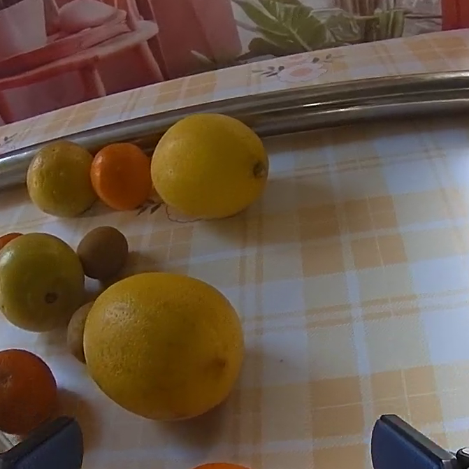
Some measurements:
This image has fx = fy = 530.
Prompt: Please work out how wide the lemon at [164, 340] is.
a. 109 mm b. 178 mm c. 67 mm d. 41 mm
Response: c. 67 mm

